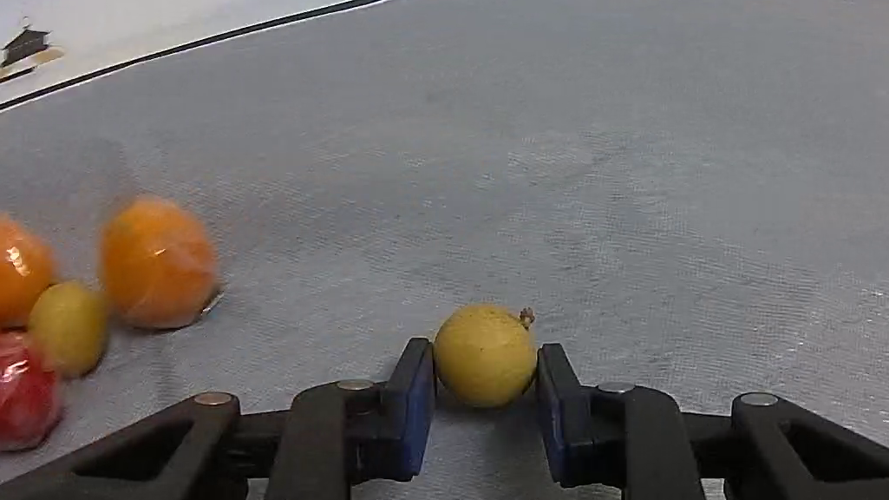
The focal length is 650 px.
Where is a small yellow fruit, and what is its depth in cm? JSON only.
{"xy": [485, 356], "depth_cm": 13.2}
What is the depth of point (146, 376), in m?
0.156
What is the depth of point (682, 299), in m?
0.179
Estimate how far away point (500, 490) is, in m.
0.133
